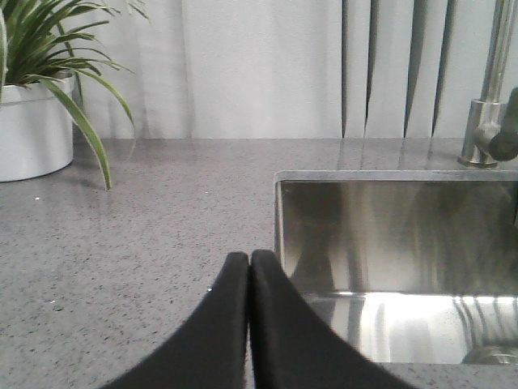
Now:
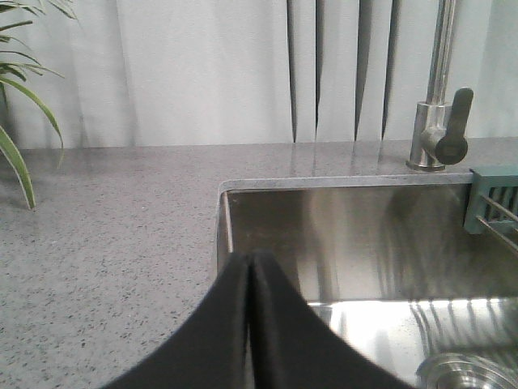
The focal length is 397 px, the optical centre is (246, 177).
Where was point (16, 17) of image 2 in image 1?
[95, 17]
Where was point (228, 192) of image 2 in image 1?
[282, 182]
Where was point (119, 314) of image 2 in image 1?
[198, 279]
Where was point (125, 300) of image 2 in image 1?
[202, 268]
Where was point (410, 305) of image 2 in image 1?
[454, 299]
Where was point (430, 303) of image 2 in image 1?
[475, 298]
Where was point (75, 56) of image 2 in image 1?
[142, 53]
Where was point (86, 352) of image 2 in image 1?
[175, 306]
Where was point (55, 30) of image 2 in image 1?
[125, 29]
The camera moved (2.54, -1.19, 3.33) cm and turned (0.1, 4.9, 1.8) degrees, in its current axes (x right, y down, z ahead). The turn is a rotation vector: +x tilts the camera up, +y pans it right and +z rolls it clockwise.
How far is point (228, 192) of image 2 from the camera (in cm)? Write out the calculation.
In image 1: (282, 182)
Lens distortion: small
Corrected for the turn = (282, 182) rotated by (-0.1, -4.9, -1.8) degrees = (248, 182)
Disparity in x = 248 - 228 = 20 px
Pixels from centre = 248 - 246 = 2 px
Depth = (focal length * move right - pixels from centre * move ahead) / disparity = (397 * 2.54 - 2 * 3.33) / 20 = (1008.38 - 6.66) / 20 = 1001.72 / 20 = 50.1 cm
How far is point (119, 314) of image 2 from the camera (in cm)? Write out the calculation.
In image 1: (198, 279)
Lens distortion: small
Corrected for the turn = (198, 279) rotated by (-0.1, -4.9, -1.8) degrees = (166, 283)
Disparity in x = 166 - 119 = 47 px
Pixels from centre = 166 - 246 = -80 px
Depth = (focal length * move right - pixels from centre * move ahead) / disparity = (397 * 2.54 - (-80) * 3.33) / 47 = (1008.38 - (-266.4)) / 47 = 1274.78 / 47 = 27.1 cm
